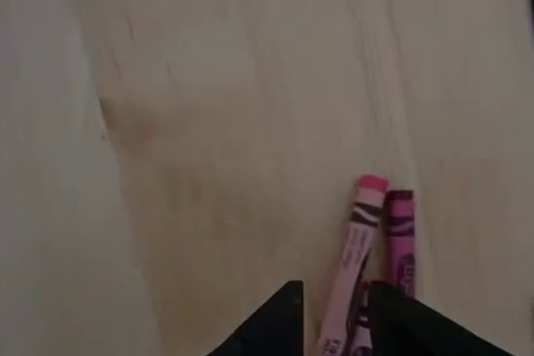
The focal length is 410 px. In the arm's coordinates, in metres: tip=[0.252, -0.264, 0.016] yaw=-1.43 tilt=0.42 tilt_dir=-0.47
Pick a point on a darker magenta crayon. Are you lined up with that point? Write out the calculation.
Darker magenta crayon: at (401, 236)
Going straight down, the gripper lands at: (317, 285)
Error right in the image ≈ 0.027 m
Error up in the image ≈ 0.016 m
Image right, in the arm's axes = (cos(yaw), sin(yaw)) = (cos(-1.43), sin(-1.43)) = (0.140, -0.990)
Image up, in the arm's axes = (-sin(yaw), cos(yaw)) = (0.990, 0.140)
Move = error right · image right + error up · image up = 0.027 · (0.140, -0.990) + 0.016 · (0.990, 0.140) = (0.020, -0.024) m
Goal = tip + move = (0.252, -0.264) + (0.020, -0.024) = (0.272, -0.288) m
Distance to move = √(0.020² + (-0.024)²) = 0.031 m
Lined up (within 0.02 m)? 0.031 ≥ 0.02, so no
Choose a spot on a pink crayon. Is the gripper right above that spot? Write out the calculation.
Pink crayon: at (341, 325)
Going straight down, the gripper lands at: (317, 285)
Error right in the image ≈ 0.006 m
Error up in the image ≈ -0.012 m
Image right, in the arm's axes = (cos(yaw), sin(yaw)) = (cos(-1.43), sin(-1.43)) = (0.140, -0.990)
Image up, in the arm's axes = (-sin(yaw), cos(yaw)) = (0.990, 0.140)
Move = error right · image right + error up · image up = 0.006 · (0.140, -0.990) + (-0.012) · (0.990, 0.140) = (-0.011, -0.008) m
Goal = tip + move = (0.252, -0.264) + (-0.011, -0.008) = (0.241, -0.272) m
Distance to move = √((-0.011)² + (-0.008)²) = 0.014 m
Lined up (within 0.02 m)? 0.014 < 0.02, so yes
